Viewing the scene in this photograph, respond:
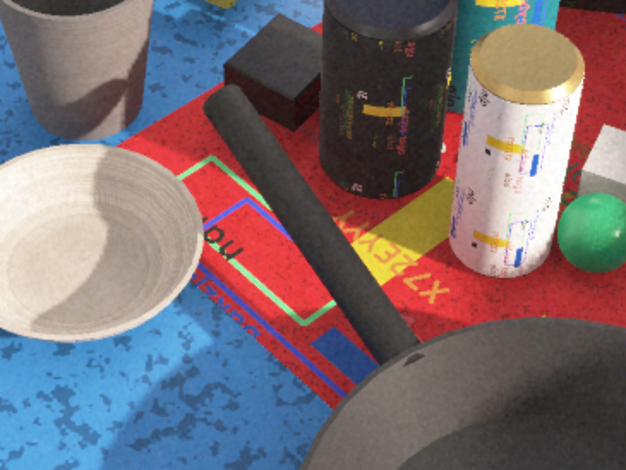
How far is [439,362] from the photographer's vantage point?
2.599 feet

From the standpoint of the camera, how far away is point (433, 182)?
91.3 cm

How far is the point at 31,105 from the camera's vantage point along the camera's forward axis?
0.927 meters

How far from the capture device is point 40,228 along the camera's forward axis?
0.881 metres

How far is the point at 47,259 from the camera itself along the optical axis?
868 mm

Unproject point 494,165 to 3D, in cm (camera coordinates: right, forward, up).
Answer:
(8.6, 80.6, 3.3)

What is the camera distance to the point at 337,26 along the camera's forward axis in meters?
0.824

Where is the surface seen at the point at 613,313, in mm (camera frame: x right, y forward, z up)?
(151, 859, -39)

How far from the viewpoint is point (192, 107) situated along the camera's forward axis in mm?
946

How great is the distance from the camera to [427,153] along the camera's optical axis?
88.6 cm

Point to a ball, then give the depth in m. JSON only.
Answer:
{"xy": [597, 232], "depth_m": 0.845}
